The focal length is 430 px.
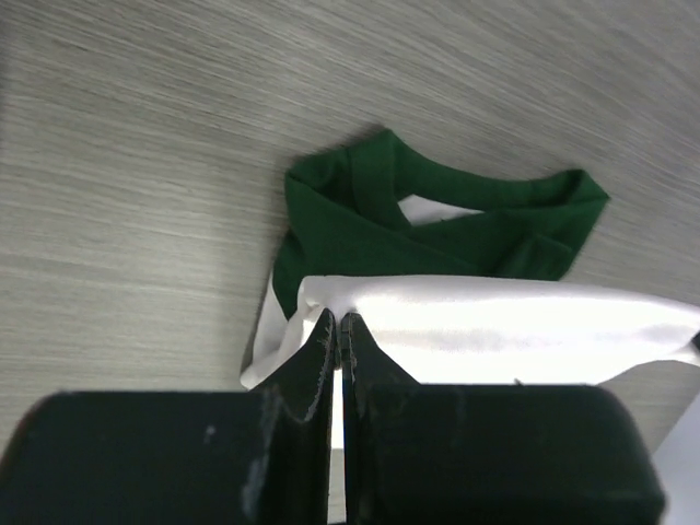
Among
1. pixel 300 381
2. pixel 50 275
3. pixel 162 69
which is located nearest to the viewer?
pixel 300 381

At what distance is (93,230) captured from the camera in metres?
0.219

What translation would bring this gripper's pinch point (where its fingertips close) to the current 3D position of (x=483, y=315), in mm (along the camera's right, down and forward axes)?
(60, 3, 33)

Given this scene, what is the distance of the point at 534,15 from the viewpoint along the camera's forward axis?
0.259m

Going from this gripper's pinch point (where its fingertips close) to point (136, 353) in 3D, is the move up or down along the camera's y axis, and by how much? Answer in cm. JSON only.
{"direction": "down", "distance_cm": 3.5}

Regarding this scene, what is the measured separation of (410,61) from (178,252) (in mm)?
169

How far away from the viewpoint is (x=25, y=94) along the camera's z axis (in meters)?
0.185

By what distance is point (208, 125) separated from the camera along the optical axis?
0.218 m

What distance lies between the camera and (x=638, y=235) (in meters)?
0.392

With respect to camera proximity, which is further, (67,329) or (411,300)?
(67,329)

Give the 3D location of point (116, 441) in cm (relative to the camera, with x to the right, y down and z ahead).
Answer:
(-1.7, 1.3, 3.1)

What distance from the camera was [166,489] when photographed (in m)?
0.029

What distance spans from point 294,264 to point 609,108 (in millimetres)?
258

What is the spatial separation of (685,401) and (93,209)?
750 mm

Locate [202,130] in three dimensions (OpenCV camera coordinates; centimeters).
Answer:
(-7.5, -6.8, 21.8)

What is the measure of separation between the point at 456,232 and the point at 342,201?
0.304 feet

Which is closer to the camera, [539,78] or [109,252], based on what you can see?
[109,252]

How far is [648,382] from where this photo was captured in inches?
20.85

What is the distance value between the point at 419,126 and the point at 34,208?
0.211 metres

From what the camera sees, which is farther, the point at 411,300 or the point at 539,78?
the point at 539,78

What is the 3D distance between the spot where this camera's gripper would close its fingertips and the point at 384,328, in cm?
2.4

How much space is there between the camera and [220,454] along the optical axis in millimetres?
31

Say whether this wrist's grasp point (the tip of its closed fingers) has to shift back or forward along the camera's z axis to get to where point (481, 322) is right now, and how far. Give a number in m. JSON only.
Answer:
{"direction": "forward", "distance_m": 0.032}

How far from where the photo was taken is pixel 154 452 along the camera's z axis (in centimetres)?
3.1

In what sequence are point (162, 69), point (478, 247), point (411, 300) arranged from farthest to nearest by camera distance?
point (478, 247) → point (162, 69) → point (411, 300)

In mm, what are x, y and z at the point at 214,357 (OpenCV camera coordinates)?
(-89, 60, 279)

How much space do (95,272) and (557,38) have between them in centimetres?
31.0
